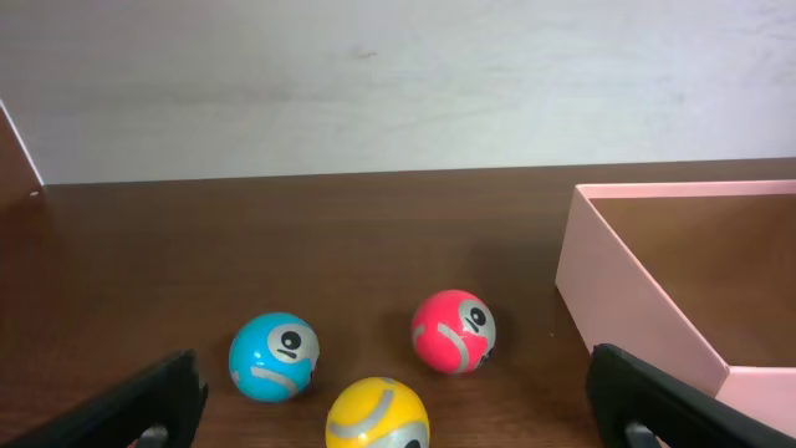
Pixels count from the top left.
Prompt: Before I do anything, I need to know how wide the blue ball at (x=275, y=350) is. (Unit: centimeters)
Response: 5.4 cm

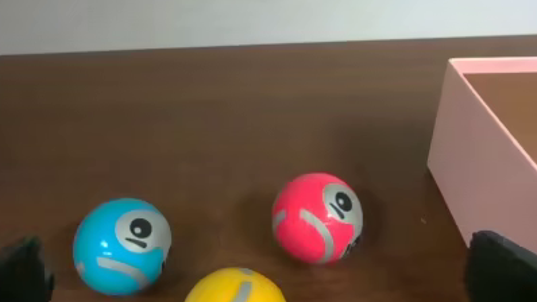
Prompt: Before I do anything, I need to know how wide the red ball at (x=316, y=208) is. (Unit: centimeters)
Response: 5.6 cm

